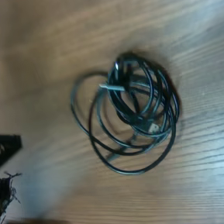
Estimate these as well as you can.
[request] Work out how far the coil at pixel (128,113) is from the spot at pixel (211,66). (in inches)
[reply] 4.3 inches
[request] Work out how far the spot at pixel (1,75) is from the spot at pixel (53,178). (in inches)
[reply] 8.3 inches
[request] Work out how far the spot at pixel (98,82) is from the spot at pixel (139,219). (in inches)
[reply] 9.4 inches
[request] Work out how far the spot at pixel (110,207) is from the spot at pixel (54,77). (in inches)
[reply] 9.4 inches
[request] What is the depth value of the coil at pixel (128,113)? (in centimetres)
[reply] 30.4 centimetres
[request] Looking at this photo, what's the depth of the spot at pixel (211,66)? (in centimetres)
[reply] 25.9 centimetres
